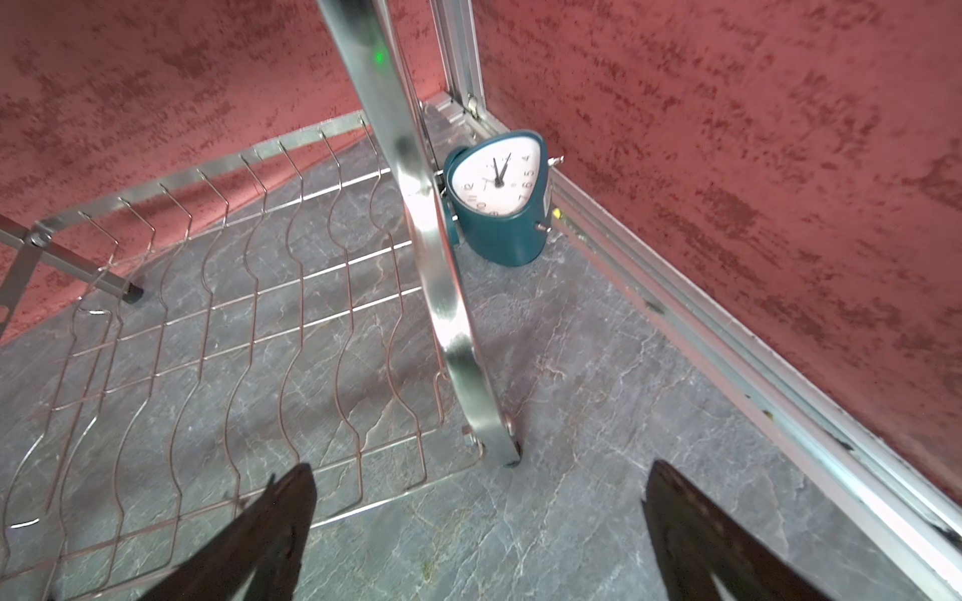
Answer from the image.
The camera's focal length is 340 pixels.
### Jaw opening for the teal alarm clock in mm? Roughly is fine. Return JSON.
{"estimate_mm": 65}

### Okay, and how long is the teal alarm clock in mm? Roughly is fine. Return JSON.
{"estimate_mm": 94}

### Length of the straight line joining the teal alarm clock at pixel (496, 174) and the dish rack at pixel (215, 380) in mm? Roughly is fine. Return JSON.
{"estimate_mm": 267}

### At what distance from the camera does the dish rack appear in mm? Roughly is fine. Return JSON.
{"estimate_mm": 270}

### How far is the teal alarm clock from me, looking through this camera in mm? Roughly is fine. Return JSON.
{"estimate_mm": 246}

